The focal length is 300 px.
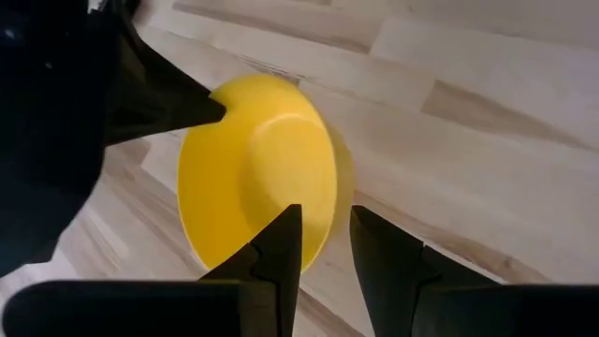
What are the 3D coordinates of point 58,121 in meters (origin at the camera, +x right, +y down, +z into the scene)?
(-0.073, -0.015, 0.090)

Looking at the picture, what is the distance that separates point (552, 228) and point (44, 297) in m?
0.257

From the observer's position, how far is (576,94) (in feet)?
0.699

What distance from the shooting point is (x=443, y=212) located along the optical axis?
0.230 m

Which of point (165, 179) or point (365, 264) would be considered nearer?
point (365, 264)

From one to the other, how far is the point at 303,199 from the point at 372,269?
111 mm

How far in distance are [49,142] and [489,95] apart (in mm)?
273

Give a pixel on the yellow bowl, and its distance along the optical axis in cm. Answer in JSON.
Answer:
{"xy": [257, 183], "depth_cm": 21.2}

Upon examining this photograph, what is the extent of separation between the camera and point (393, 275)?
0.070 m

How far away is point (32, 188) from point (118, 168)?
1.254ft

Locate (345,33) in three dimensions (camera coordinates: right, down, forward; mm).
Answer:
(46, -144, 314)

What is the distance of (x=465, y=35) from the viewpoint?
25.9 centimetres

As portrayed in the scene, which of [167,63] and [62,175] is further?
[167,63]

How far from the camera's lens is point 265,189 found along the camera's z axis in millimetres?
208

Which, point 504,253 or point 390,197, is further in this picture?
point 390,197

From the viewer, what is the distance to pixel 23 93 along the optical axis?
0.293ft

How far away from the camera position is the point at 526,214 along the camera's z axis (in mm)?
207

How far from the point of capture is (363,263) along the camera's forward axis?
0.091m
